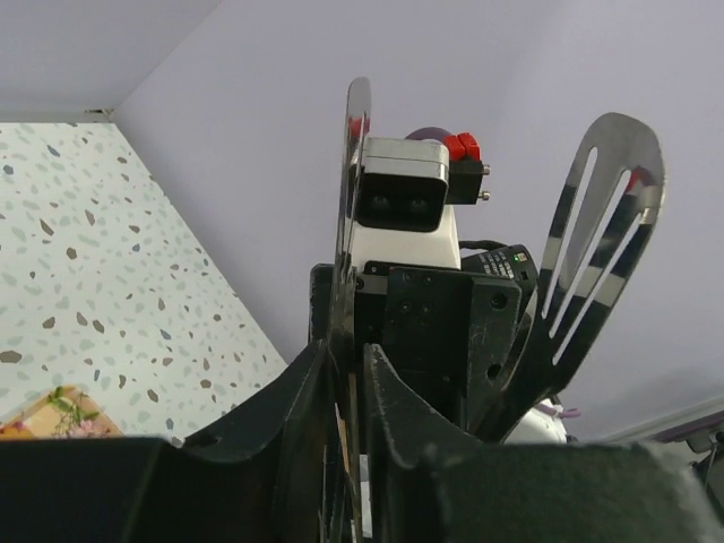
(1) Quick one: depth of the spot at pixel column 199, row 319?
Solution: around 756 millimeters
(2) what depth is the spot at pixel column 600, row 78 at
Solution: around 627 millimeters
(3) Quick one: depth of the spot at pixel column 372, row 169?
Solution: around 194 millimeters
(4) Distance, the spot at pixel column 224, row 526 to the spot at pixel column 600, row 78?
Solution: around 743 millimeters
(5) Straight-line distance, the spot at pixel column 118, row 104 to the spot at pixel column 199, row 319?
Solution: around 457 millimeters
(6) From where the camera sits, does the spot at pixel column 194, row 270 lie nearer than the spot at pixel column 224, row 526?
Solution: no
